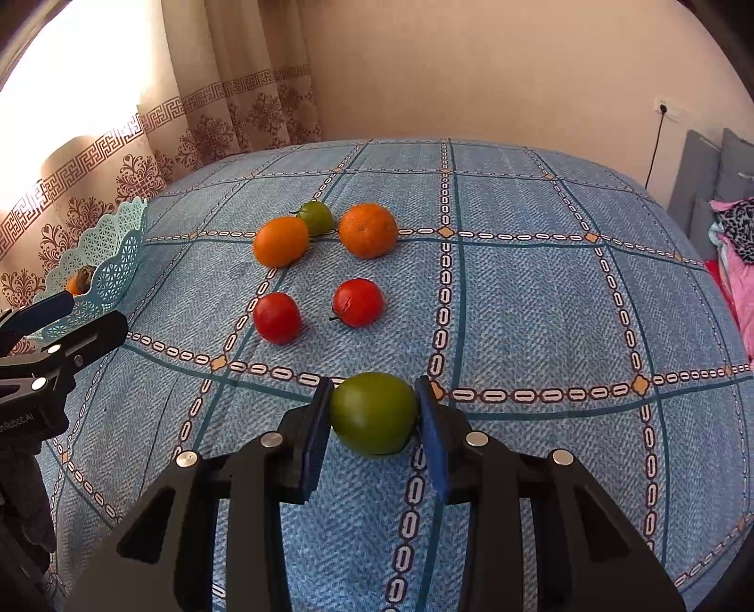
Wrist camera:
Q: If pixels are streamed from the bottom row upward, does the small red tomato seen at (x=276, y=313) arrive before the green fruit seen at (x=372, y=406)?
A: No
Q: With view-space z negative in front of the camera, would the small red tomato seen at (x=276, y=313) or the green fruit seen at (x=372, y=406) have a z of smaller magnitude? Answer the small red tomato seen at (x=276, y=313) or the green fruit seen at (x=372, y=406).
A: The green fruit
